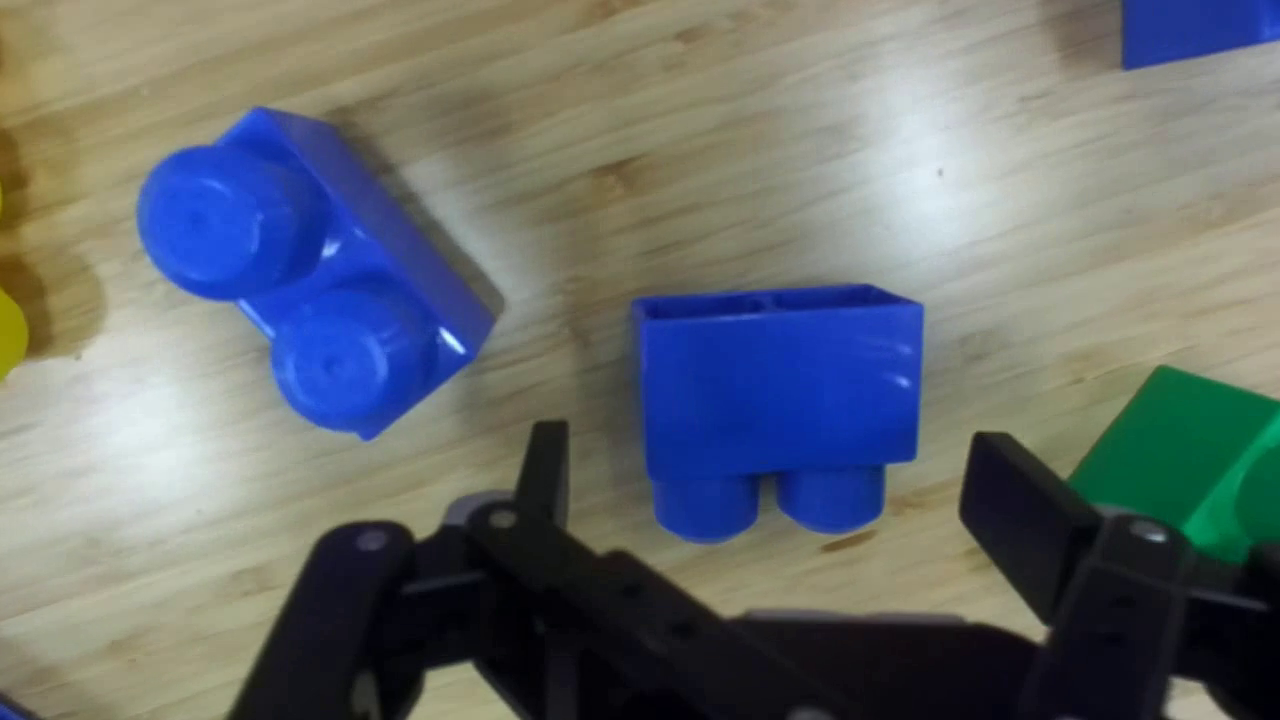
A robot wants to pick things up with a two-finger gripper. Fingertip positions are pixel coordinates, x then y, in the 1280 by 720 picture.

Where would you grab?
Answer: [[237, 354], [428, 197]]

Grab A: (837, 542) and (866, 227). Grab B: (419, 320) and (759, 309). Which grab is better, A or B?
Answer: A

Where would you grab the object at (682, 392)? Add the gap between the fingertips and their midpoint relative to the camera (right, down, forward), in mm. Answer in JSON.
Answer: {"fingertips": [[721, 554], [794, 236]], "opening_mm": 87, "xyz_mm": [29, 10, 189]}

